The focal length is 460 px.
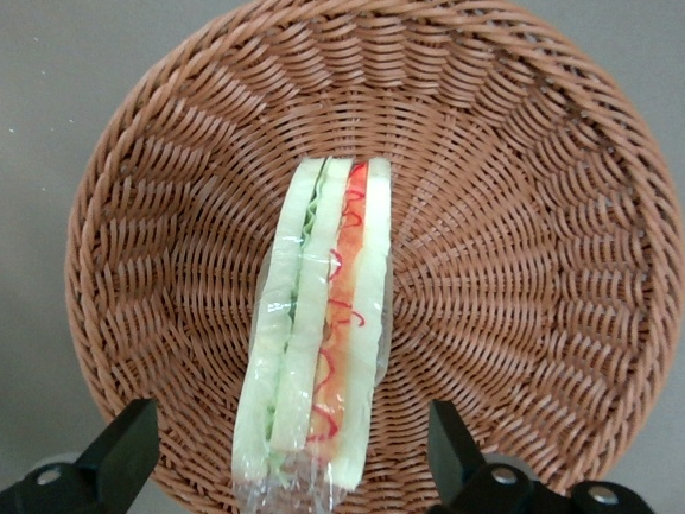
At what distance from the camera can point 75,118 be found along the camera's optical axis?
25.6 centimetres

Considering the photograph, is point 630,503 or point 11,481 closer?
point 630,503

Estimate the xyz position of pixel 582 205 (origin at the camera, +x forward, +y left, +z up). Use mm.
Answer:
(233, -120, 26)

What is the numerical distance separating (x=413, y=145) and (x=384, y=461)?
18.7 centimetres

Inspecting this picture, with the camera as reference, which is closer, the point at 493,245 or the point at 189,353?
the point at 493,245

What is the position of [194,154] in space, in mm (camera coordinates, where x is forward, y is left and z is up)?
(240, 78, 54)

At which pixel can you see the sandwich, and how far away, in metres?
(317,349), 0.174 metres

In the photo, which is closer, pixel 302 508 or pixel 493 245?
pixel 302 508

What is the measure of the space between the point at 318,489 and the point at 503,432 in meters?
0.149

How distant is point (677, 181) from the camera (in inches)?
10.03

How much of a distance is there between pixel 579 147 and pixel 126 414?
21.7cm

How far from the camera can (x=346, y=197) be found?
0.701 feet

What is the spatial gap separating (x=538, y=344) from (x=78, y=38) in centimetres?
30.8

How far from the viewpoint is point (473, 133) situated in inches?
9.66

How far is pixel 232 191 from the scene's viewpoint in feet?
0.831

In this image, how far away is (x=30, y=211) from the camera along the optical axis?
0.875ft

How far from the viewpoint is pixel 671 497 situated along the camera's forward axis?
0.953ft

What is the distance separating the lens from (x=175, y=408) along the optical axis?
10.15 inches
